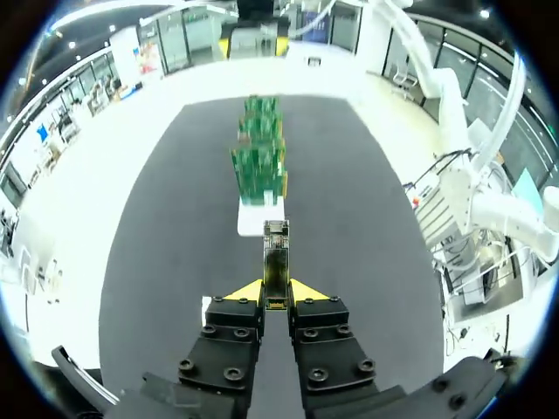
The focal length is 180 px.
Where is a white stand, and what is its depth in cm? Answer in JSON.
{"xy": [253, 216], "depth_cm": 32.0}
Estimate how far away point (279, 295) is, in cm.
11.9
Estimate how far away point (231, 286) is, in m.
0.257
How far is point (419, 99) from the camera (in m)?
2.922
